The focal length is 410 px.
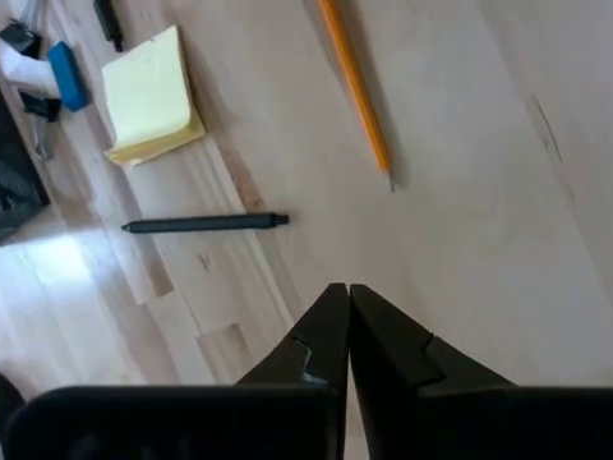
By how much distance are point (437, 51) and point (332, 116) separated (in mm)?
67

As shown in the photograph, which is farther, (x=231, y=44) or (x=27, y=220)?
(x=27, y=220)

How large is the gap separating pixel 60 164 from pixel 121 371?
185 mm

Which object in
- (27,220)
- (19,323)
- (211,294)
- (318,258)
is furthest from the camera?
(19,323)

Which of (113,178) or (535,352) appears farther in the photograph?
(113,178)

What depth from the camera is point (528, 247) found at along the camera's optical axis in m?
0.212

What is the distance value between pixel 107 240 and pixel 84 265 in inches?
1.55

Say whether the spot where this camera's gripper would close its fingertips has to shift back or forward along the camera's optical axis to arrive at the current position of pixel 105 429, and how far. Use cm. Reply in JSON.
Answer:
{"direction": "back", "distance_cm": 7.5}

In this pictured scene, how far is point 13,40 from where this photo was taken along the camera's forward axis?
13.43 inches

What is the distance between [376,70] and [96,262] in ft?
0.901

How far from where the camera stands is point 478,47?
208 millimetres

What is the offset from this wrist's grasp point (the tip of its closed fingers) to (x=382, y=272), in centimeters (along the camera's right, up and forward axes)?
(3.3, -0.6, 13.8)

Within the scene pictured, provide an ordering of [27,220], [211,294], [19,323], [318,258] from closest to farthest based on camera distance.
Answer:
[318,258], [211,294], [27,220], [19,323]

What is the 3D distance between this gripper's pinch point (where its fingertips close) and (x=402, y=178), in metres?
0.140

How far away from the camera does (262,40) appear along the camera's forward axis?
10.15 inches

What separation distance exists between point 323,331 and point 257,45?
23.0 cm

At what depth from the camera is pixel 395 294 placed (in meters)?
0.246

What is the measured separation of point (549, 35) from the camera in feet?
0.636

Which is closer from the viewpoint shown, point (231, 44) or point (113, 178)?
point (231, 44)

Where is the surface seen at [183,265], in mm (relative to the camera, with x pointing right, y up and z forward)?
(-92, -26, 313)

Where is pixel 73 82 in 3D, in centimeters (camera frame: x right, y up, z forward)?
(-18.0, 11.4, 32.2)

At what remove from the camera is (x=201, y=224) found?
0.294 m

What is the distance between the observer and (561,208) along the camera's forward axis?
0.203 m

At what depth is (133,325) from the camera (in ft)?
1.134

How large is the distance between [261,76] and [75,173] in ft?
0.624

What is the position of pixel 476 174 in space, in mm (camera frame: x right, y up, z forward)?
(91, 29, 217)

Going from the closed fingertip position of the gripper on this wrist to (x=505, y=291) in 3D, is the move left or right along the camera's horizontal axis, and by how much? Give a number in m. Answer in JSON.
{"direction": "right", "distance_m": 0.094}
